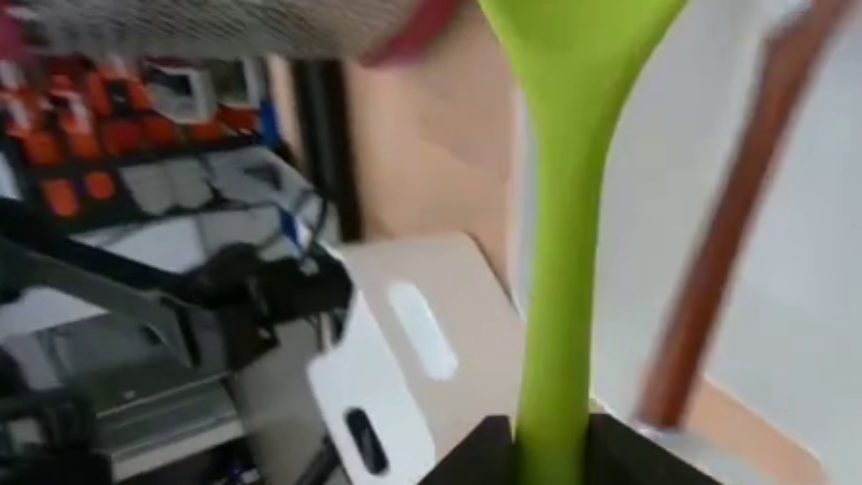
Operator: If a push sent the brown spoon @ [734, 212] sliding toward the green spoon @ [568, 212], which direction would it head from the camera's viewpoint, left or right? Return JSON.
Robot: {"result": "left"}
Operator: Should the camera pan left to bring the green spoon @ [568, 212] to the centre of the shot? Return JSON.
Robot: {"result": "no"}
